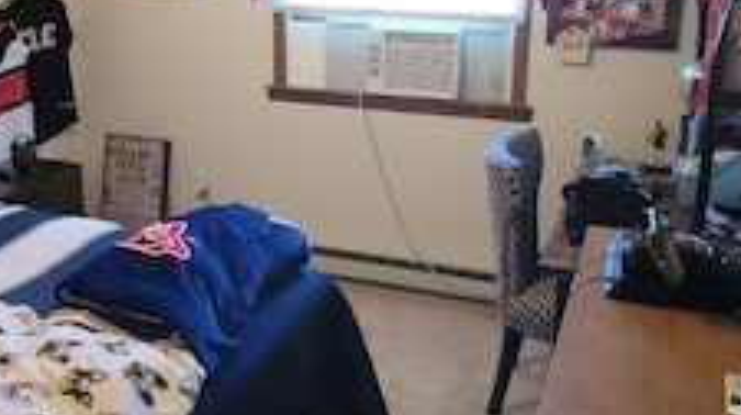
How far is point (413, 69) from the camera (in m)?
3.553
